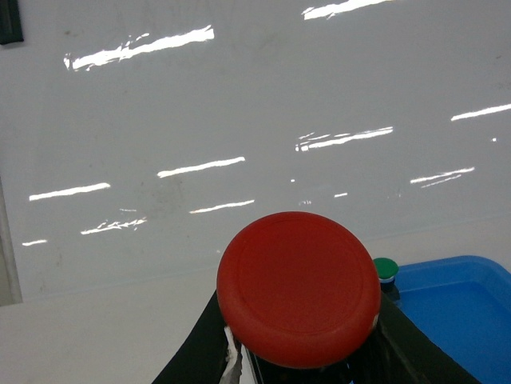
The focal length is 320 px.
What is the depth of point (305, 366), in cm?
6.2
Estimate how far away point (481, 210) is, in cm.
62.4
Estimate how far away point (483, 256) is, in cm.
52.1
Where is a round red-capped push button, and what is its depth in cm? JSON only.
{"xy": [299, 283], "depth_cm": 6.9}
